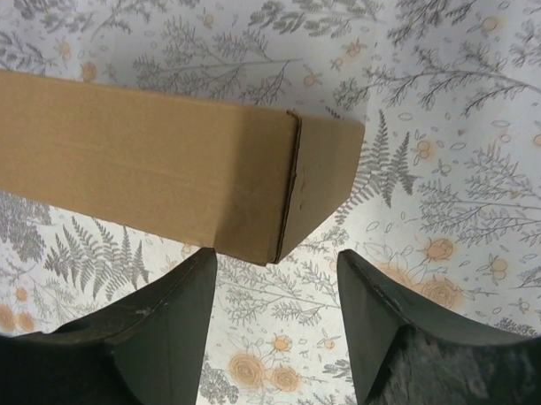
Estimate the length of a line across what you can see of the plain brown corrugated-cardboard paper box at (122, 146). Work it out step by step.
Actual size ≈ 5.9 cm
Edge pixels: (111, 220), (132, 90)
Apparent size = √((132 − 111)² + (220 − 90)²) = 132 px
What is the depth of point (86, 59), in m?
0.388
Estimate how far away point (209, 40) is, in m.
0.339
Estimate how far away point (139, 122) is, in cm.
16.1
